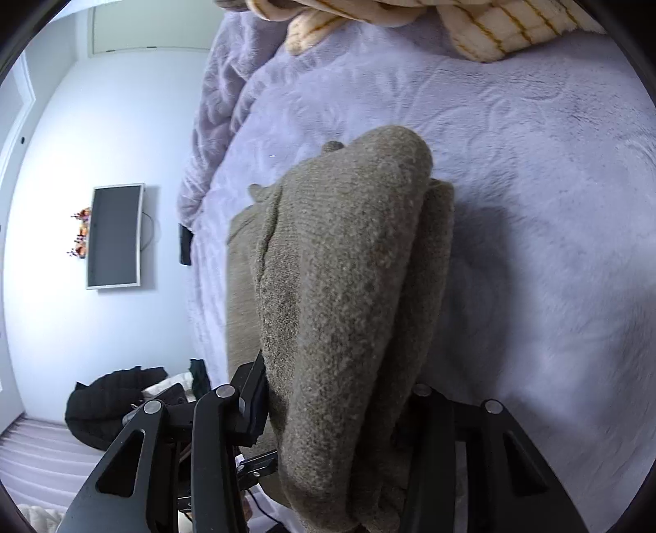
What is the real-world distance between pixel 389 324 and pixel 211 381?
0.89 m

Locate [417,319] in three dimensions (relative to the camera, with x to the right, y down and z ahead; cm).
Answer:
(2.7, 1.2, 6.9)

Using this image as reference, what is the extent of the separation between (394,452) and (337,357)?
0.05 m

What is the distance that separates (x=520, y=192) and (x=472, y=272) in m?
0.04

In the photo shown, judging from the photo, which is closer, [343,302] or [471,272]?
[343,302]

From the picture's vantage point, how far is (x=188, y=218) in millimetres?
657

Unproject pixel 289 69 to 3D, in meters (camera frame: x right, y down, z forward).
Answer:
(-0.038, -0.242, 0.216)

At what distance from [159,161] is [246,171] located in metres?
1.77

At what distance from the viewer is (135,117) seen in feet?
4.26

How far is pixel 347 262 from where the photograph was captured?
6.3 cm

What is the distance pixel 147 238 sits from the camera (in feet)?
4.74

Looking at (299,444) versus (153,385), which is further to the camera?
(153,385)

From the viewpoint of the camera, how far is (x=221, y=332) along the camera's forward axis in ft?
1.64

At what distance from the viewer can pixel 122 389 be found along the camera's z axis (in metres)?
1.00

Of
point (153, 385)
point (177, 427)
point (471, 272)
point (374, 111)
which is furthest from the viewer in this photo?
point (153, 385)

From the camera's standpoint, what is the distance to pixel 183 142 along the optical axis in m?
1.57

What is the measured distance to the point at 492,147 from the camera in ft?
0.25

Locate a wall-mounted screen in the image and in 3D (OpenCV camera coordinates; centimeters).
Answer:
(115, 236), at (-141.0, -28.3, 126.7)
